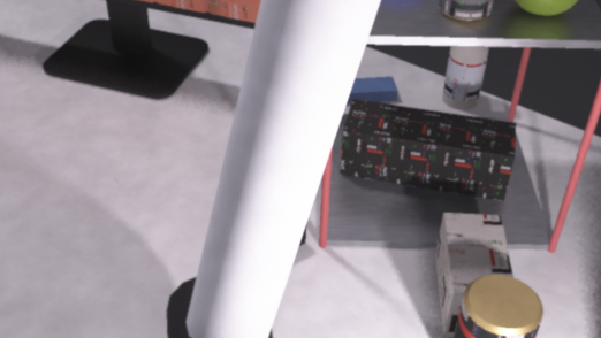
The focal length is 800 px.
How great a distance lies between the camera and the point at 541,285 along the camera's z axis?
0.913 meters

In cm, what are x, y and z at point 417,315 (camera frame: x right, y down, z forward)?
(12.8, 16.1, 87.5)

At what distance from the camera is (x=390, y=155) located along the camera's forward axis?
1.002m

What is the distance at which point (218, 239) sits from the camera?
60.6cm

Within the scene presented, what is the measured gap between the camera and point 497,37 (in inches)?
30.37

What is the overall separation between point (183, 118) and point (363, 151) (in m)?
0.284

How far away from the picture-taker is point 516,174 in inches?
41.30

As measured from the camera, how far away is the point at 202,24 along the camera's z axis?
4.407ft

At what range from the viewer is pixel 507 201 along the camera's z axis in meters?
1.008

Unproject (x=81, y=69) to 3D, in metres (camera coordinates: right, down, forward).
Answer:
(-0.333, -0.151, 1.214)

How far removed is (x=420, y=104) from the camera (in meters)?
1.181

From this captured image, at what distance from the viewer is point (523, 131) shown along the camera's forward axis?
3.722 ft

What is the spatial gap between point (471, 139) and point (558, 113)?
4.667ft

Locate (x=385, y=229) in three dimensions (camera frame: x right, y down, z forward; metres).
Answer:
(0.102, 0.073, 0.965)
